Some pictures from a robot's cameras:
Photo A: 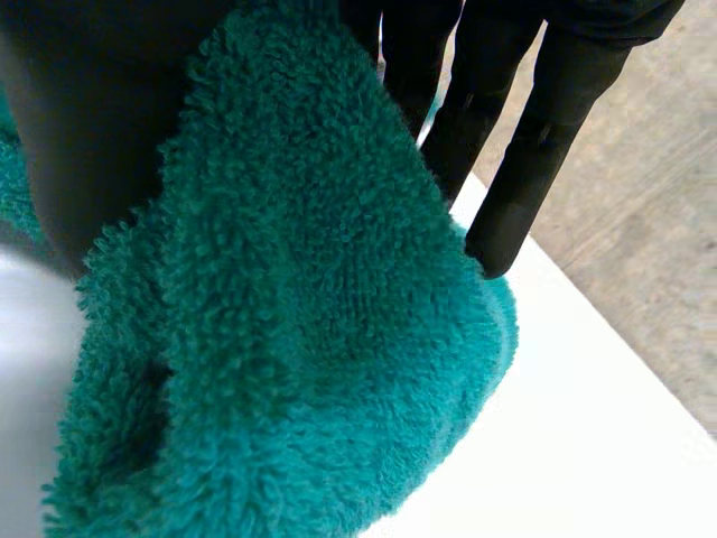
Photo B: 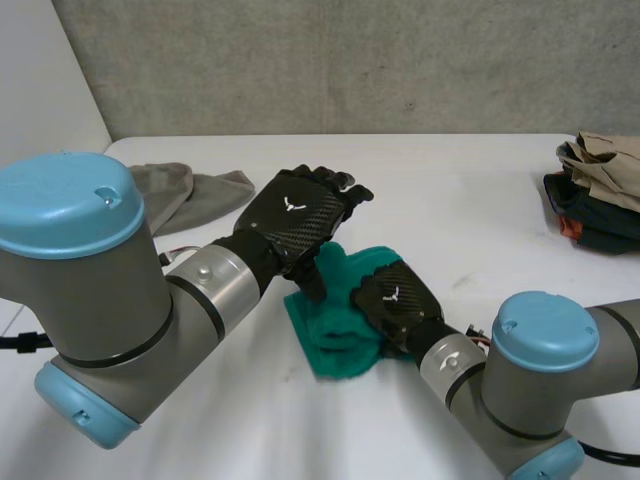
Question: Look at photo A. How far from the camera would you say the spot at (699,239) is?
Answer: ~54.2 centimeters.

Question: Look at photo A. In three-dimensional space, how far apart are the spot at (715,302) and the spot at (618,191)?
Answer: ~18.1 centimeters.

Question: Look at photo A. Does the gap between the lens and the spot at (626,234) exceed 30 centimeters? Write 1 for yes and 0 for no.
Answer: 1

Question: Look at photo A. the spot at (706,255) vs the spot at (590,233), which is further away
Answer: The spot at (590,233).

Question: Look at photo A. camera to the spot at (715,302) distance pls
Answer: ~52.7 centimeters.

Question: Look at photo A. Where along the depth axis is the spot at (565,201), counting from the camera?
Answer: ~64.8 centimeters.

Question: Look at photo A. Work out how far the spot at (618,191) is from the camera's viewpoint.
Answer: ~60.3 centimeters.

